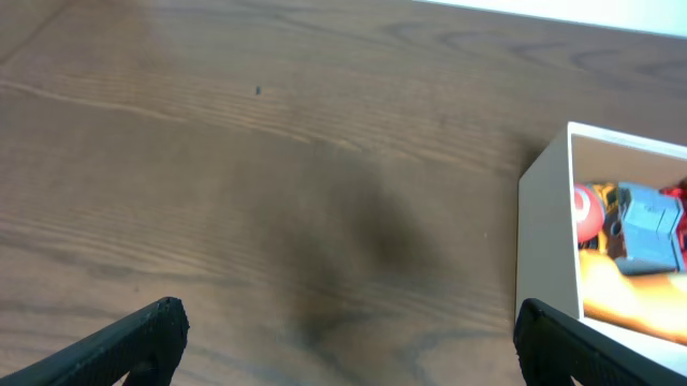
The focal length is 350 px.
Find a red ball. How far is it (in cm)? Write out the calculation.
Position in the image: (587, 212)
Edges: (588, 188), (588, 239)
Apparent size = 239 - 188 = 51 px
Physical size ~ 4.8 cm
Depth = focal length * physical size / apparent size = 350 * 4.8 / 51 = 32.9 cm
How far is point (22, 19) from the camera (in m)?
0.527
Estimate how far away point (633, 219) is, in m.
0.306
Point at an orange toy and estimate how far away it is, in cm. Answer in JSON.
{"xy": [636, 301], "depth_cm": 27.9}
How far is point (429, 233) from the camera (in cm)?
36.9
